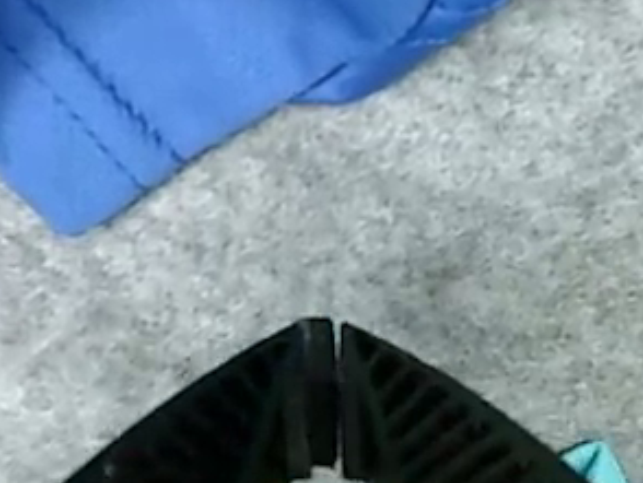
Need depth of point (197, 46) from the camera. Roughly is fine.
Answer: I'd say 12 centimetres.
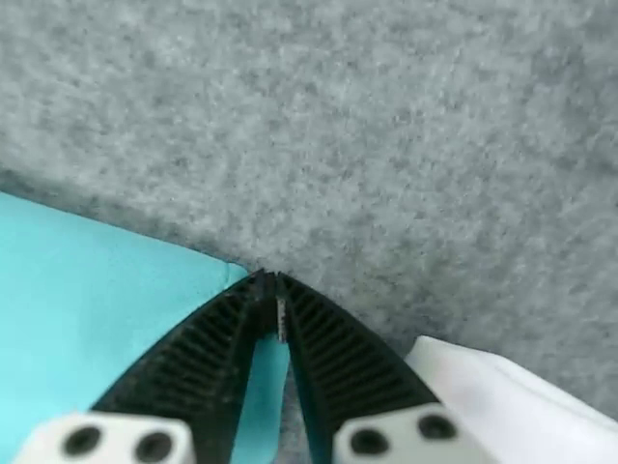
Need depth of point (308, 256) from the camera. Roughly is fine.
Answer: I'd say 13 centimetres.
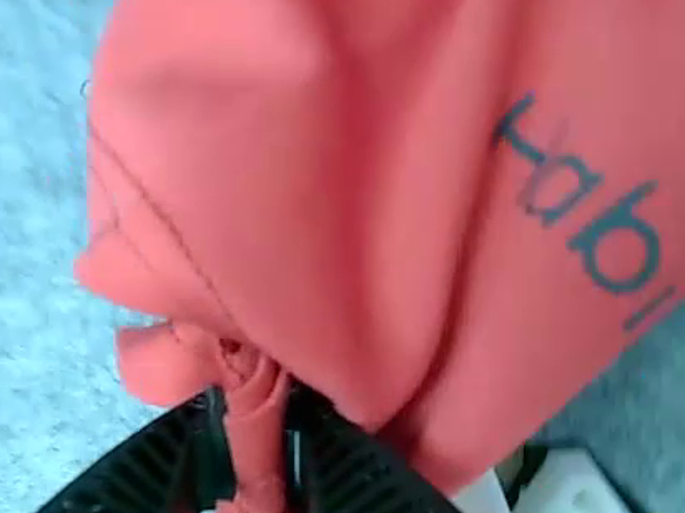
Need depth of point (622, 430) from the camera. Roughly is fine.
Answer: I'd say 23 centimetres.
